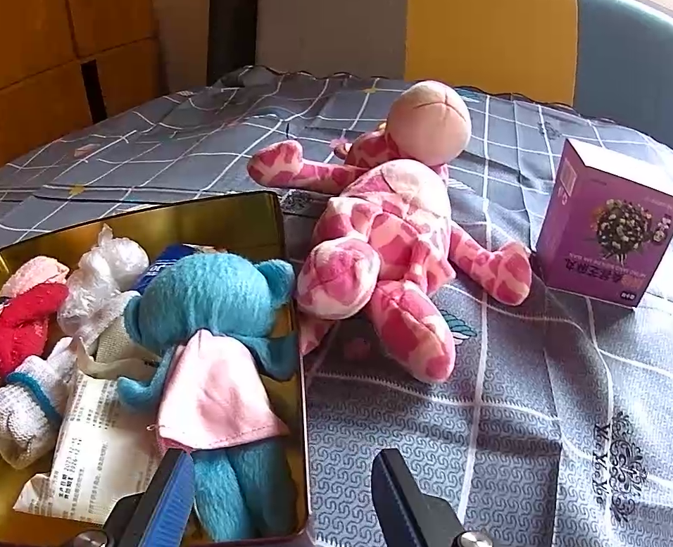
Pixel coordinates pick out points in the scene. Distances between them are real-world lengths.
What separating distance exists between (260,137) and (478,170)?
307 millimetres

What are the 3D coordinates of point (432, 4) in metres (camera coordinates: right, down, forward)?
(0.228, -0.604, 0.814)

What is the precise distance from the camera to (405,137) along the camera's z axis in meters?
0.353

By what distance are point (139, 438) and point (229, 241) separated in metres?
0.214

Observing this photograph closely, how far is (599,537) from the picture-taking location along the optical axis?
16.4 centimetres

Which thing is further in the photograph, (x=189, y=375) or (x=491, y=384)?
(x=491, y=384)

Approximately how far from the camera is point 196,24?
1.223 metres

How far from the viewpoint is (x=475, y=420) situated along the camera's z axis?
0.231m

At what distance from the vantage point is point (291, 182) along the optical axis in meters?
0.330

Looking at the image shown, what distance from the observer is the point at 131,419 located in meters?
0.177

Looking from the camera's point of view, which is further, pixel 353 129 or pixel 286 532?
pixel 353 129

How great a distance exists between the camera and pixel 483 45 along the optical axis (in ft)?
2.664

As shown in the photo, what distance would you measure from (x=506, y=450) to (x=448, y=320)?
0.339ft

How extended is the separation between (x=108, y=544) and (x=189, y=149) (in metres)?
0.614

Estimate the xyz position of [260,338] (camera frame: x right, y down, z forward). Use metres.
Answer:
(-0.037, 0.032, 0.207)

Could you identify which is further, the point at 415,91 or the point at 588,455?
the point at 415,91

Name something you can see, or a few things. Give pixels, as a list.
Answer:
- gold tin (292, 386)

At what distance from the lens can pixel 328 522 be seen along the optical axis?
0.180 meters
